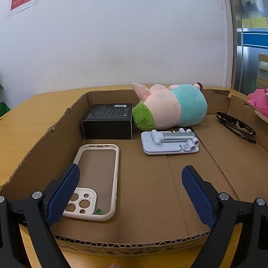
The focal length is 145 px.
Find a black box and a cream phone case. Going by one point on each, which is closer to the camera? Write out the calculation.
Black box: at (109, 123), depth ≈ 27.6 cm
Cream phone case: at (95, 174), depth ≈ 20.6 cm
Depths: 20.6 < 27.6
Closer to the camera: cream phone case
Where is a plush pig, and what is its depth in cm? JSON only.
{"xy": [169, 108], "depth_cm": 28.1}
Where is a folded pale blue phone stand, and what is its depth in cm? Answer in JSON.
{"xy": [169, 143], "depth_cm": 25.0}
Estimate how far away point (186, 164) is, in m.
0.220
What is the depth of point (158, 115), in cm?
28.1
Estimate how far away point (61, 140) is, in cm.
20.2
